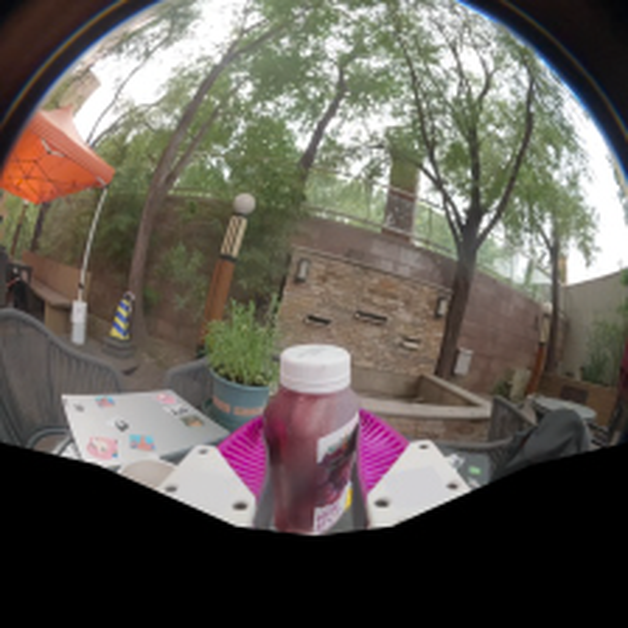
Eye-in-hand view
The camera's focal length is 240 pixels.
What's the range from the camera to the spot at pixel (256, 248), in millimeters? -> 2694 mm
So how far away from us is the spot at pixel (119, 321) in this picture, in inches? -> 83.3 in
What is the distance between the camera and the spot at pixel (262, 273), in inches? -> 107.7 in
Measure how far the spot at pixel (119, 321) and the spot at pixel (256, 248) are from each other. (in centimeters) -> 187.0 cm
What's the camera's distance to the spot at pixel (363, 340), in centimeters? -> 322.8 cm
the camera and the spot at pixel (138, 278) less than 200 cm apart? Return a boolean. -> False
